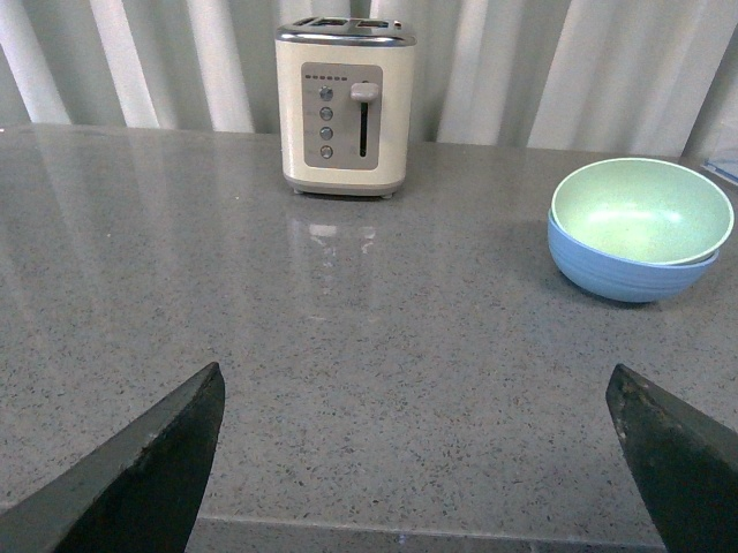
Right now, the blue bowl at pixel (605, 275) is 30.5 cm from the gripper tips.
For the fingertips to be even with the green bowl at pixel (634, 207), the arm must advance 32.8 cm.
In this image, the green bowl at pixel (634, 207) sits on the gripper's right.
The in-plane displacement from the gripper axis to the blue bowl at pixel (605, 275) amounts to 17.4 cm right and 10.1 cm down.
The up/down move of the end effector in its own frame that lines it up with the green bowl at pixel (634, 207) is 8.3 cm down.
